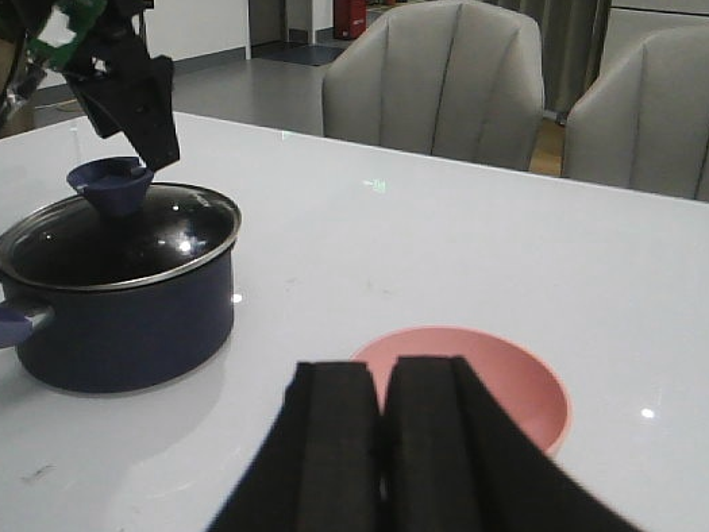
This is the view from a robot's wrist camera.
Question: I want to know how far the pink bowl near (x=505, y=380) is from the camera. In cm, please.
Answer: It's about 44.4 centimeters away.

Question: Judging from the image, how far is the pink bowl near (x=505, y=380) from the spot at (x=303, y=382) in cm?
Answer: Just about 36.0 centimeters.

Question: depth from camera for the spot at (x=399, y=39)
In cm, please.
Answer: The depth is 141.4 centimeters.

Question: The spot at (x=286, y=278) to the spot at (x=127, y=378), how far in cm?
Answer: 19.7 centimeters

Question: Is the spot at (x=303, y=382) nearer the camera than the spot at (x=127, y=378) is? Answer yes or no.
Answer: yes

